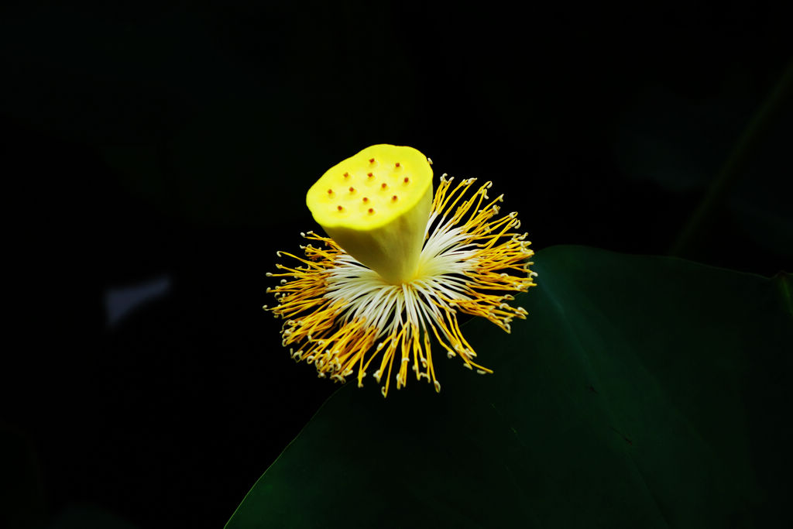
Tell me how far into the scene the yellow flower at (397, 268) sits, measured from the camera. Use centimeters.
26.5 cm
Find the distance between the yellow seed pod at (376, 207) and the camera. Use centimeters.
24.9 cm
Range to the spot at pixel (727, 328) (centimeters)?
26.9 cm
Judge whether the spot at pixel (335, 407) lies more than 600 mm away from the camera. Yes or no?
No
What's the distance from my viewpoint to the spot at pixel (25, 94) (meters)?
0.344 m
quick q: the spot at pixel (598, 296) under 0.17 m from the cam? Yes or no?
No
